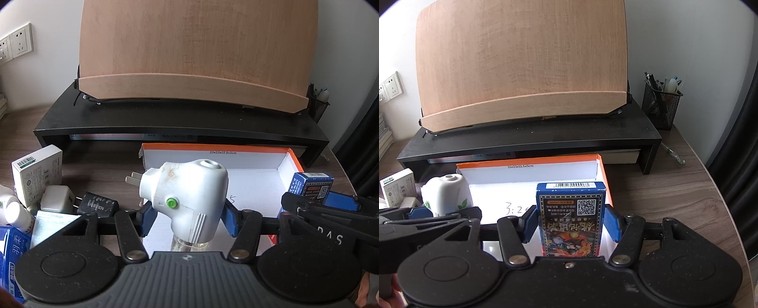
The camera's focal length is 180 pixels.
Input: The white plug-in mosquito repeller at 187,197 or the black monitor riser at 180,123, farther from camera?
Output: the black monitor riser
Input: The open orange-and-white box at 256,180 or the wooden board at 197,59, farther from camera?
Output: the open orange-and-white box
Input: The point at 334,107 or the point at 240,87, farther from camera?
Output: the point at 334,107
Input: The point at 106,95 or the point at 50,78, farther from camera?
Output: the point at 50,78
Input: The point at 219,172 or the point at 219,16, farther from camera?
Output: the point at 219,16
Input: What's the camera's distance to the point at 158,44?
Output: around 20.0 centimetres
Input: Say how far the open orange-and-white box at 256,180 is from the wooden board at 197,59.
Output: around 20.0 centimetres
